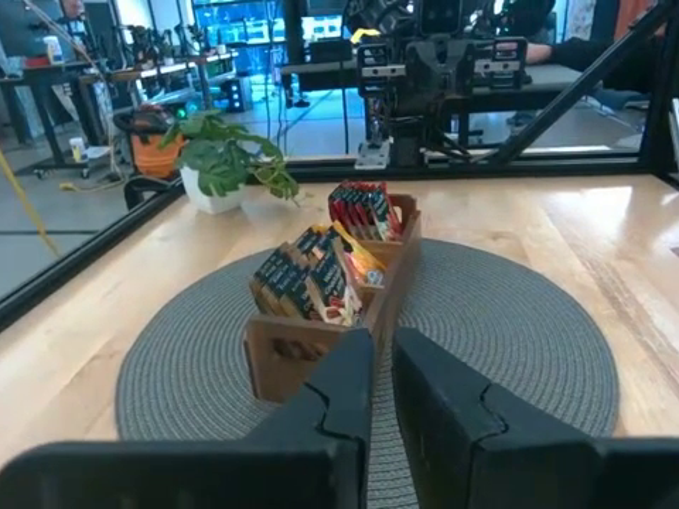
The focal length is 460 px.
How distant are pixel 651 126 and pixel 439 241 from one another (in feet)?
1.327

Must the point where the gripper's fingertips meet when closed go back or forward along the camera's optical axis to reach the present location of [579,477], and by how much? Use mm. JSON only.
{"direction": "back", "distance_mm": 72}

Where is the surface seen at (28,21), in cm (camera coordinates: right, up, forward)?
(-221.2, 165.8, 322.0)

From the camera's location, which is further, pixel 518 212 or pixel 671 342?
pixel 518 212

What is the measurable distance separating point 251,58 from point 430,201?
10.848 ft

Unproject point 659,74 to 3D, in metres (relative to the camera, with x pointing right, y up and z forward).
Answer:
(0.428, 0.241, 0.612)

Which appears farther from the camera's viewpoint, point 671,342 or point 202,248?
point 202,248

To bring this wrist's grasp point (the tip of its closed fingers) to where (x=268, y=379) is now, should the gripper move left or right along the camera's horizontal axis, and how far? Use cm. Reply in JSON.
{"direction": "left", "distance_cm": 5.3}

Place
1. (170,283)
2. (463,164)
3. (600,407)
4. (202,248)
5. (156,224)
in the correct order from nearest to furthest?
(600,407) → (170,283) → (202,248) → (156,224) → (463,164)

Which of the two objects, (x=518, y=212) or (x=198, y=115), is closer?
(x=518, y=212)

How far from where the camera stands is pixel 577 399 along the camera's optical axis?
10.62 inches

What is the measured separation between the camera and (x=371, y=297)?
0.327 metres

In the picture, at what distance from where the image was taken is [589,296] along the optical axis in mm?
360

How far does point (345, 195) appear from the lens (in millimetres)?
411

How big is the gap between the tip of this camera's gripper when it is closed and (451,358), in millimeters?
26

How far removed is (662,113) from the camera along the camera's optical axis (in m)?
0.621

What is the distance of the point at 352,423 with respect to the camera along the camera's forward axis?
62mm

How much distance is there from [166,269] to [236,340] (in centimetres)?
15.8

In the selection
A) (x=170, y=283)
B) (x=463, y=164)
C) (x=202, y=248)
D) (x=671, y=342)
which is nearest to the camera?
(x=671, y=342)

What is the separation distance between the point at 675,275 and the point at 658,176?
1.121 feet

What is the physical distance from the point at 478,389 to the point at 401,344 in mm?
24

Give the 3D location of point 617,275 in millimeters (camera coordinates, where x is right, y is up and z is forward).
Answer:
(233, -17, 383)

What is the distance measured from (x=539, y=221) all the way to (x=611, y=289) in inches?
5.38

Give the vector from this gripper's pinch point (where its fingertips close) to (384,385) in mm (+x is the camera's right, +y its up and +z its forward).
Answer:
(19, -64, 184)

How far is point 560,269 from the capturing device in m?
0.398

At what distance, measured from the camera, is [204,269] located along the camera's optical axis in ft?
1.488

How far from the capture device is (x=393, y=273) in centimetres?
33.3
